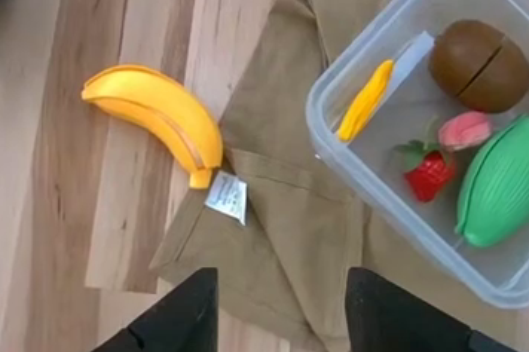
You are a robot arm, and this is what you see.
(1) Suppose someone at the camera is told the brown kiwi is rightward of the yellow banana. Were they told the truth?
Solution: yes
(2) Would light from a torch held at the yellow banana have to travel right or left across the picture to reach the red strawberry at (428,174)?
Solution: right
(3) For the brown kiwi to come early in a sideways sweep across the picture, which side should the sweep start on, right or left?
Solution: right
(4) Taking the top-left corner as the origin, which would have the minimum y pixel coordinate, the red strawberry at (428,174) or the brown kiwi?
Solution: the brown kiwi
